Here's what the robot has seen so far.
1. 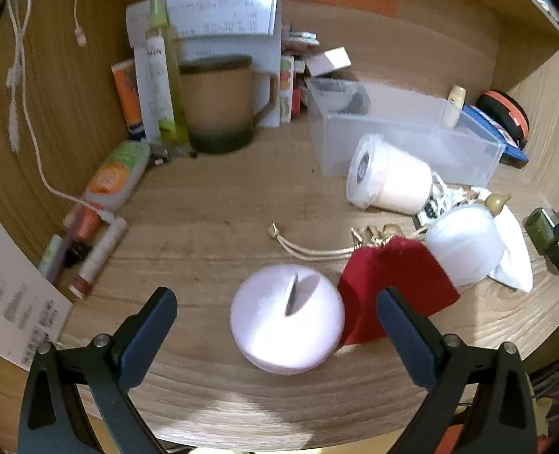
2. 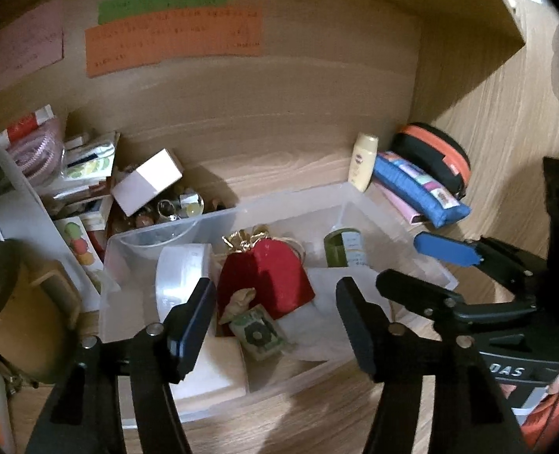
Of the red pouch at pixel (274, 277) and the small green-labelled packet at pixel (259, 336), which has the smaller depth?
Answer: The small green-labelled packet.
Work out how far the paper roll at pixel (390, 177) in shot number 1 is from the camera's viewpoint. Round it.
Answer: 18 cm.
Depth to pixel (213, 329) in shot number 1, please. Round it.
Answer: 14 cm.
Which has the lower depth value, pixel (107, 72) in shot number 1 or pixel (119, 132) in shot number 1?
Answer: Pixel (107, 72) in shot number 1.
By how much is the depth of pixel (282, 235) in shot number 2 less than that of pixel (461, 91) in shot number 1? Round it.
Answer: 8 cm.
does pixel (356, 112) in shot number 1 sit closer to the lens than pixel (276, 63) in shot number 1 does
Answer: No.
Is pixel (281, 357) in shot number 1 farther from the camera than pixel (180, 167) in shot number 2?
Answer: No.
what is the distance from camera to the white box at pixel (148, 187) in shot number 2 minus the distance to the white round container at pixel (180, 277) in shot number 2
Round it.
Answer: 8 cm.
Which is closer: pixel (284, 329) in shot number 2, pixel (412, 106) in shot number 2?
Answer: Pixel (284, 329) in shot number 2.
